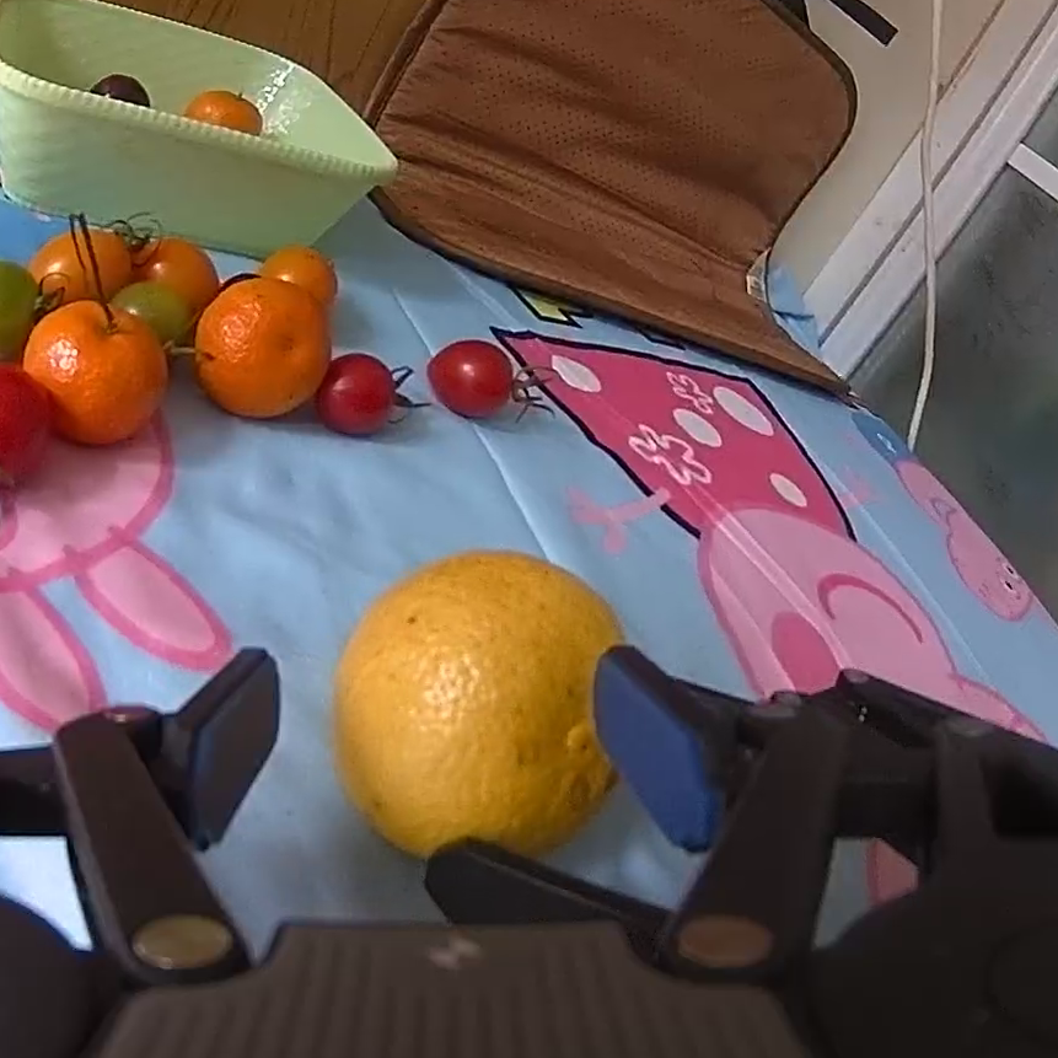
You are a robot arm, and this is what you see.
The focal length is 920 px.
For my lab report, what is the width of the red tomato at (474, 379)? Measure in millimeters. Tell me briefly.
About 30 mm across.

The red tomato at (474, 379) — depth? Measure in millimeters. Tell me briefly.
About 325 mm from the camera.

